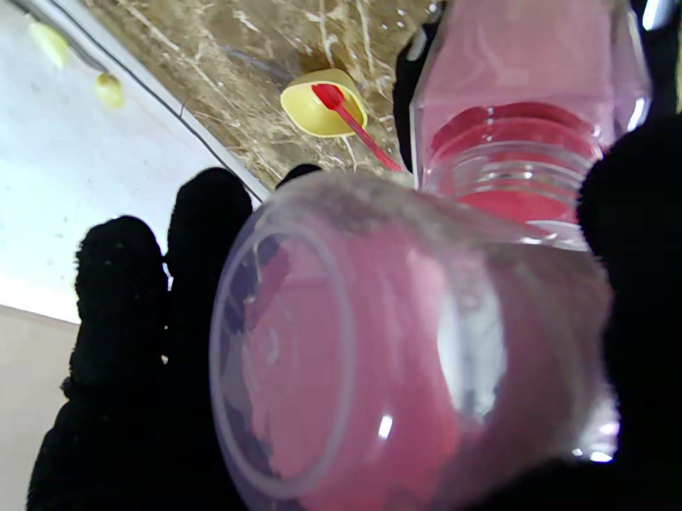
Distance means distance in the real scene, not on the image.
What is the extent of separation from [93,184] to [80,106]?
89mm

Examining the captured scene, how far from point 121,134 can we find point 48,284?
0.203m

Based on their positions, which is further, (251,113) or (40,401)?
(251,113)

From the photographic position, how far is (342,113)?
458 mm

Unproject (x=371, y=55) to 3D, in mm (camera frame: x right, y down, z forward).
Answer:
(29, -204, 400)

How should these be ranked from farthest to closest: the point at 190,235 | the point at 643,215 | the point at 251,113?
the point at 251,113
the point at 190,235
the point at 643,215

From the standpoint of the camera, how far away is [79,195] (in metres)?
0.387

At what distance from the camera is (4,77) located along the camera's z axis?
327mm

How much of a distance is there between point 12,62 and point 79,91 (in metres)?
0.069

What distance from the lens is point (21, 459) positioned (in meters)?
0.341

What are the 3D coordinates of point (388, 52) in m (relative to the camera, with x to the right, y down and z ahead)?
(0.046, -0.201, 0.391)

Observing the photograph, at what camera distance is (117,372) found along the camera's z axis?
8.4 centimetres

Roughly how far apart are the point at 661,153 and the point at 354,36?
14.85 inches

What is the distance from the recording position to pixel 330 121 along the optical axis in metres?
0.468

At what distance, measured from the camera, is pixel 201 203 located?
0.099 meters

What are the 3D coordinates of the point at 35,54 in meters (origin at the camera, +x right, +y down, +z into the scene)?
(-0.314, -0.209, 0.358)

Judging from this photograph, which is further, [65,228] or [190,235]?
[65,228]

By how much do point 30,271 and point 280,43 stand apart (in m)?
0.348

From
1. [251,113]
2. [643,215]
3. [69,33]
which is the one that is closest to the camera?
[643,215]

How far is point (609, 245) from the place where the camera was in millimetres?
64

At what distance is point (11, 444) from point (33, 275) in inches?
6.46

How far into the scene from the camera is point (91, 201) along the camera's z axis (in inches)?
15.71
